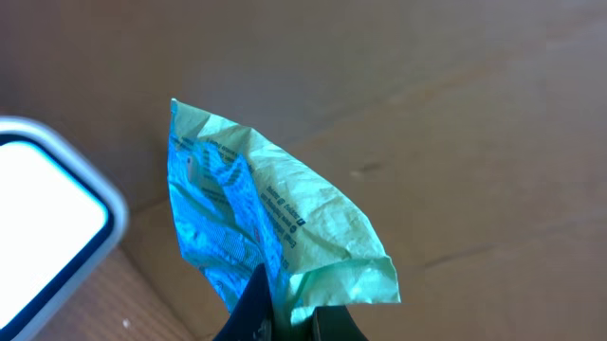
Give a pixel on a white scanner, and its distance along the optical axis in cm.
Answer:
(43, 227), 15.4 cm

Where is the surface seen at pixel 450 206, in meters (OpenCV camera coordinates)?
(0.113, 0.028, 0.231)

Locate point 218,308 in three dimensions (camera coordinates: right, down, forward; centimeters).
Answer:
(-8.4, 14.2, 31.2)

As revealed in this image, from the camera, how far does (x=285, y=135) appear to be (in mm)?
234

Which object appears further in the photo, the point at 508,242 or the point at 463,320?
the point at 463,320

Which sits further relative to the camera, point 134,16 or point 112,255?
point 112,255

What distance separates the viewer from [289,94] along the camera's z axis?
22.2 centimetres

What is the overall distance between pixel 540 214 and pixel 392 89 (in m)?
0.142

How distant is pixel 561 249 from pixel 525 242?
0.082 feet

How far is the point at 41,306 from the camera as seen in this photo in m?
0.147

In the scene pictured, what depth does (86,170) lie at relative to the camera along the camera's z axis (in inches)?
6.87

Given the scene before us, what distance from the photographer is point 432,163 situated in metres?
0.222

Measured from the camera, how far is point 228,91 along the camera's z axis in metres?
0.230

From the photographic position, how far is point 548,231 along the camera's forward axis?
0.225 m

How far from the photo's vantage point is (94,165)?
0.275m

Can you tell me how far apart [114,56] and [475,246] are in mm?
319

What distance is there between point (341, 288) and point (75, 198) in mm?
165

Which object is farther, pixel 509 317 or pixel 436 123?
pixel 509 317

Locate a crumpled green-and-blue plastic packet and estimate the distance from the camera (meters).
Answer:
[274,227], 0.080 meters
